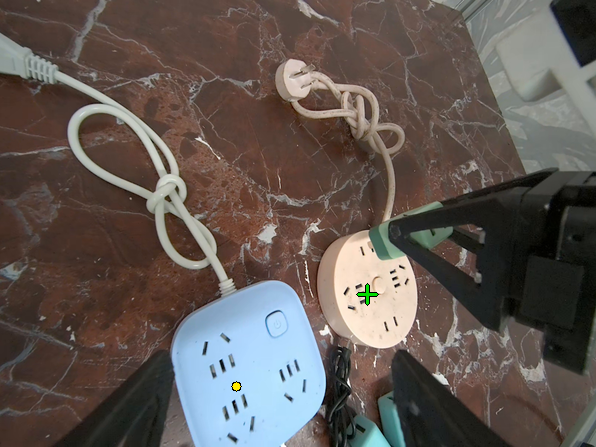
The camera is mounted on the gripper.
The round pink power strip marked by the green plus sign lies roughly 15.5 cm from the fingertips.
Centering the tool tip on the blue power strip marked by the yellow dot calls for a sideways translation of 2.9 cm left.
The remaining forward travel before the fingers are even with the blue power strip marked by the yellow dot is 4.1 cm.
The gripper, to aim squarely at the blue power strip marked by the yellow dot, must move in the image down.
